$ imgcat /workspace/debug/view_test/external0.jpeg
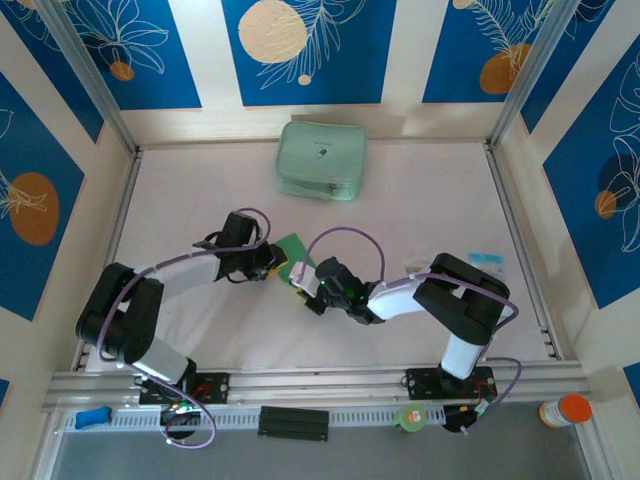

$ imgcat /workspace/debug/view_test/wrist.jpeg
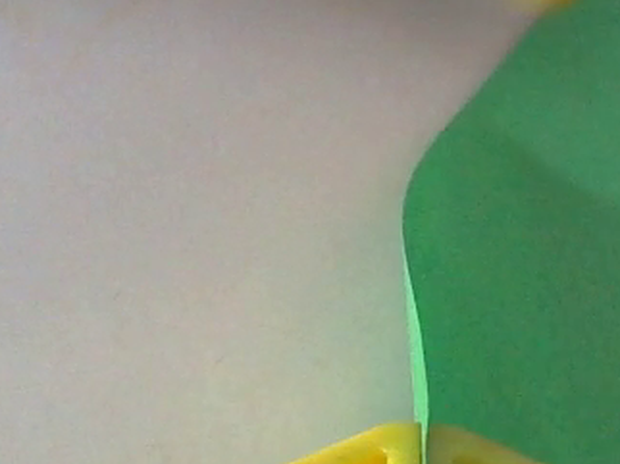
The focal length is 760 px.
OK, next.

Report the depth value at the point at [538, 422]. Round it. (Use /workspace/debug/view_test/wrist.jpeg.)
The point at [538, 422] is at a depth of 11 cm.
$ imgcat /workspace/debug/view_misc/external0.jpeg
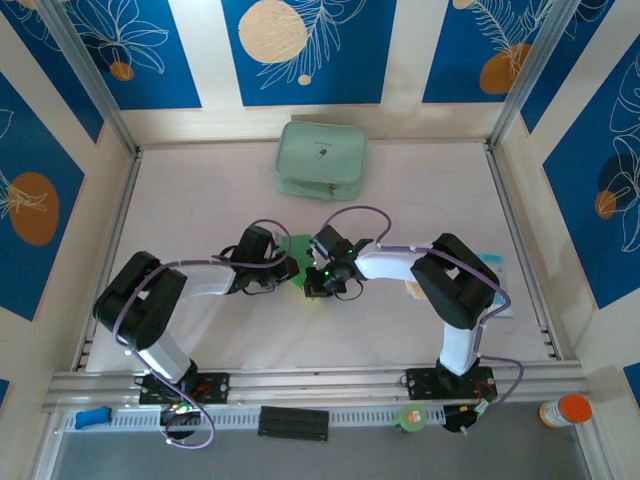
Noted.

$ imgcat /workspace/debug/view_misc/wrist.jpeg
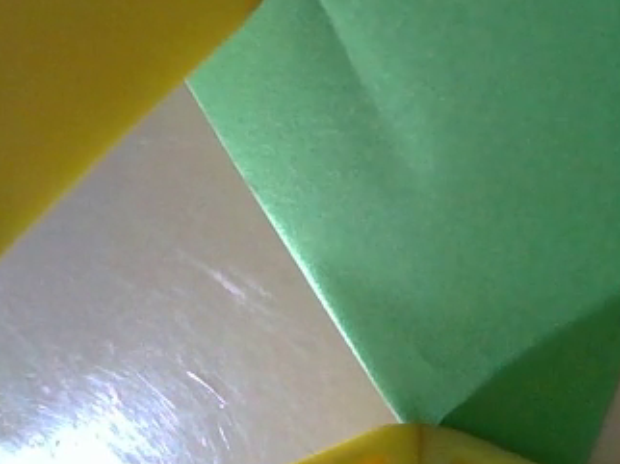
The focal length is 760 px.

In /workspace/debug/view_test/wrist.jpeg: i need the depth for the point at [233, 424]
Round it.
Seen from the camera, the point at [233, 424] lies at a depth of 11 cm.
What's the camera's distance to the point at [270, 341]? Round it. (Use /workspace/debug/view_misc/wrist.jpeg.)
The estimated depth of the point at [270, 341] from the camera is 11 cm.
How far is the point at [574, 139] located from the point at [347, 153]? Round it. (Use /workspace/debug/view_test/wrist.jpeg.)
A string stretched from the point at [574, 139] to the point at [347, 153] would measure 4 cm.
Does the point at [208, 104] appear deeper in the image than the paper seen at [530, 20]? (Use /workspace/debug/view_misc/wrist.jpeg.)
Yes.
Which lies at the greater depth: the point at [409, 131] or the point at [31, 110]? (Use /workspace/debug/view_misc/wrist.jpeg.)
Measured from the camera, the farther of the point at [409, 131] and the point at [31, 110] is the point at [409, 131].
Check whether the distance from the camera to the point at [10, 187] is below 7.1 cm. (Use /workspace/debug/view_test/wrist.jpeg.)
No.
